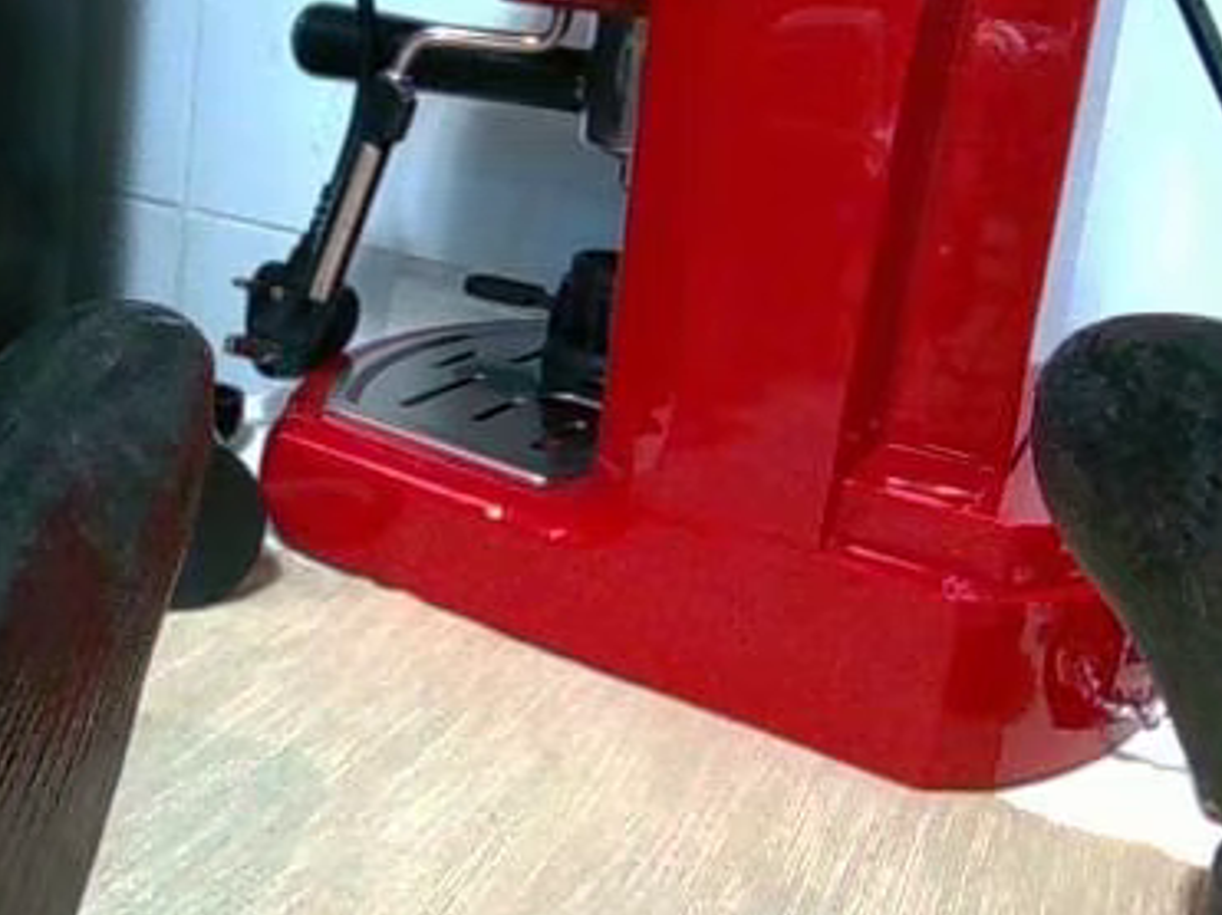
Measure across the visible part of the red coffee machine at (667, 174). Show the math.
Real span ≈ 20.6 cm
Edge pixels: (335, 180), (1066, 169)
Span in pixels = √((1066 - 335)² + (180 - 169)²) = 731 px
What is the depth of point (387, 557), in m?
0.376
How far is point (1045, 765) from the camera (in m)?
0.324
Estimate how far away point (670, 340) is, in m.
0.335
